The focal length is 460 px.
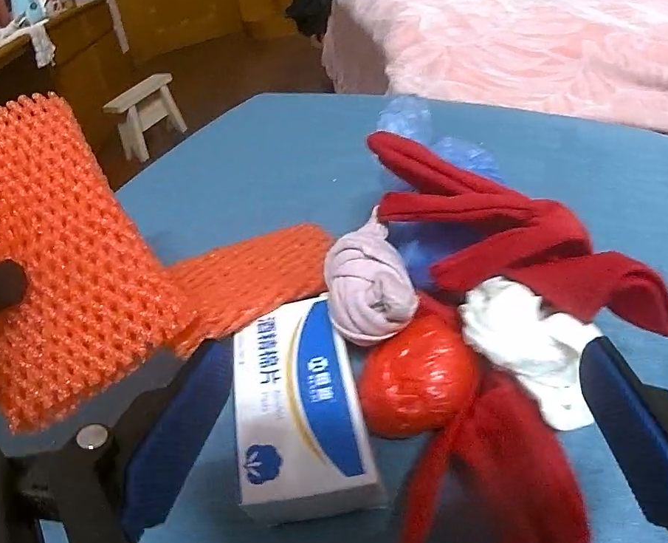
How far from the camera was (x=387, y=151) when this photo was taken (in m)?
0.202

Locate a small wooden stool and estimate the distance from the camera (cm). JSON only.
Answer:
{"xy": [146, 114], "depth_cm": 168.5}

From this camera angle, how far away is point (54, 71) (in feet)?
4.406

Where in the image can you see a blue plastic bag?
[404, 123]

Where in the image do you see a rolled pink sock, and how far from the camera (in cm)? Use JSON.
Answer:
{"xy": [368, 284], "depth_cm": 19.4}

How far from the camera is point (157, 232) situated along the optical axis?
363 mm

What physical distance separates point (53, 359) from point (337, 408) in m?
0.121

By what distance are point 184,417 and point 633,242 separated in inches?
10.75

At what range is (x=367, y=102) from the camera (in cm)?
46.7

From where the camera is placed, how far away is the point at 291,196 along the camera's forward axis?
1.182ft

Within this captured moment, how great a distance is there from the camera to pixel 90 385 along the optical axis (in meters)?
0.164

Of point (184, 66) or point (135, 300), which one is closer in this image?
point (135, 300)

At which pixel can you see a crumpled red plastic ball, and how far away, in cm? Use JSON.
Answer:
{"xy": [420, 380], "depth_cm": 17.8}

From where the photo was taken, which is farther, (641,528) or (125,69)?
(125,69)

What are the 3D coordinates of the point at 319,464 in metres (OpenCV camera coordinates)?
(-0.008, 0.074, 0.165)

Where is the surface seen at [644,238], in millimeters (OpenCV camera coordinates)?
(200, -18, 244)

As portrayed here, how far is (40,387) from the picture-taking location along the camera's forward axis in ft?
0.504

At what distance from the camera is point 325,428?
0.175 meters

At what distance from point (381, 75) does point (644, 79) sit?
409 mm

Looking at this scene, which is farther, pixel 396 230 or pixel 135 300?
pixel 396 230

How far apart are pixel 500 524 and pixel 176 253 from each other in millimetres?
287

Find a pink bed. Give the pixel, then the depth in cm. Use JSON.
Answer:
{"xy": [590, 32], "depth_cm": 50.2}
